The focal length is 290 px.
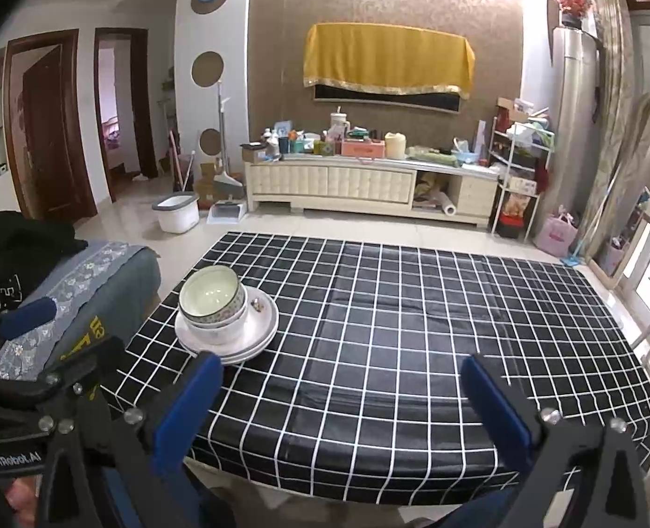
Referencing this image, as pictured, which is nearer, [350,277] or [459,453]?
[459,453]

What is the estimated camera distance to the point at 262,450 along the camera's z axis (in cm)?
32.0

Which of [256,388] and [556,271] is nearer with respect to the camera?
[256,388]

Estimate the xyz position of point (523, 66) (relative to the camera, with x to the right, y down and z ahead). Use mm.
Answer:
(1472, -1532, 1368)

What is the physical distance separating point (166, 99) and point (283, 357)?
3.784 m

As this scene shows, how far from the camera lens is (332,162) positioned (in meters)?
1.751

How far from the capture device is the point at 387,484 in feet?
0.976

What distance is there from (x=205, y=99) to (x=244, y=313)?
2.275 meters

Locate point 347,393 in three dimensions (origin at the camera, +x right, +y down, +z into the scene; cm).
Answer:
(3.2, 19.7, 40.1)

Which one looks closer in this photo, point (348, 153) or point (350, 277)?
point (350, 277)

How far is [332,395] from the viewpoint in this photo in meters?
0.400

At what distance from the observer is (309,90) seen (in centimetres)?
183.7

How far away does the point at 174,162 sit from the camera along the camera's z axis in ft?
6.609

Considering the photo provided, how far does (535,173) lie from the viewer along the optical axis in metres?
1.479

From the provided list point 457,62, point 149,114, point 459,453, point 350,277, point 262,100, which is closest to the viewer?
point 459,453

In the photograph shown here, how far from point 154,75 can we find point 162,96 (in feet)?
1.137

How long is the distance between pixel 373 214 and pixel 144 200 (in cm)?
228.3

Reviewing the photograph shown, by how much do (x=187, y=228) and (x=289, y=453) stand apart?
1.803 metres

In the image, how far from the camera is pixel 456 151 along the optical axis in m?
1.760

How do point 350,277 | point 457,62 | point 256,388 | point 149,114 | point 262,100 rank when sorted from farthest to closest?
point 149,114
point 262,100
point 457,62
point 350,277
point 256,388

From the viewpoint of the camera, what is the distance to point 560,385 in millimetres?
357

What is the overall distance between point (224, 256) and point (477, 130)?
6.580 feet

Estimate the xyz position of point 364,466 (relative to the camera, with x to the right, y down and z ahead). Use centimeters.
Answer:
(4.8, 26.4, 30.1)
